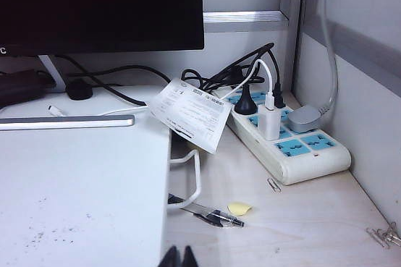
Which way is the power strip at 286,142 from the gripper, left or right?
Right
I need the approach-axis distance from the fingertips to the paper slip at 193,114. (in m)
0.335 meters
